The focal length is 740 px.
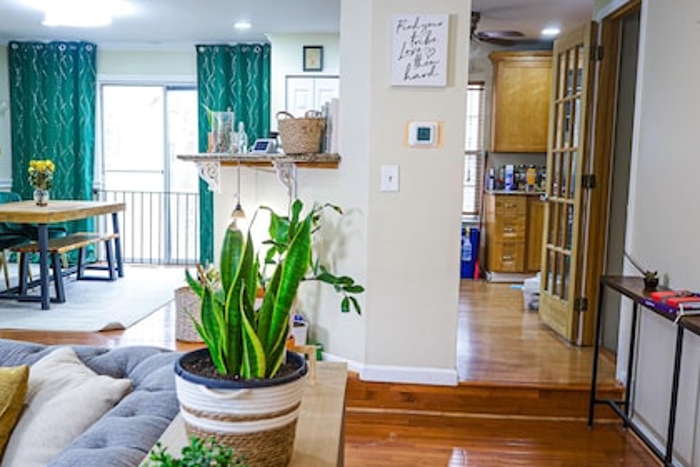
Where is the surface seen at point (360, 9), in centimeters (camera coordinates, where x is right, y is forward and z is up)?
(5, 382, 114)

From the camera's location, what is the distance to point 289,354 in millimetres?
1437

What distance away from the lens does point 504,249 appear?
24.8 ft

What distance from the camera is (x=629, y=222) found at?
386cm

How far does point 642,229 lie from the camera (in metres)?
3.68

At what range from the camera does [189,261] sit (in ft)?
27.4

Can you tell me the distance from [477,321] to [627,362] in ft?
5.64

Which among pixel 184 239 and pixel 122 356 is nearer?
pixel 122 356

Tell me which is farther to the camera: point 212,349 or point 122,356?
point 122,356

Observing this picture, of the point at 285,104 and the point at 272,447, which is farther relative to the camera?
the point at 285,104

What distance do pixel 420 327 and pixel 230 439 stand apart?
2744mm

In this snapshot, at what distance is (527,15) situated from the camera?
21.9ft

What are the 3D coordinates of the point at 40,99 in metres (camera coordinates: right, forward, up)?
(-3.28, 7.70, 1.42)

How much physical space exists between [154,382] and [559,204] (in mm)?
3780

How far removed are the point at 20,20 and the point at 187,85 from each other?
1.83 metres

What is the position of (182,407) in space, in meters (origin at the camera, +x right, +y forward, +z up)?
(-0.29, 1.24, -0.30)

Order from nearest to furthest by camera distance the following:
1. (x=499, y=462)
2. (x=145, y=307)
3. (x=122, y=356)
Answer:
(x=122, y=356) < (x=499, y=462) < (x=145, y=307)

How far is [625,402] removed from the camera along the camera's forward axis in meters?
3.64

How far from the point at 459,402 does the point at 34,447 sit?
8.29ft

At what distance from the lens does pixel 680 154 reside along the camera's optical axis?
326cm

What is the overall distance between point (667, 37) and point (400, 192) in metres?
1.41

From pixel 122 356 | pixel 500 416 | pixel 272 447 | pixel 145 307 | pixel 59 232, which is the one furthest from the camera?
pixel 59 232

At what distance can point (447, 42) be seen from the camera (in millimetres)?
3747
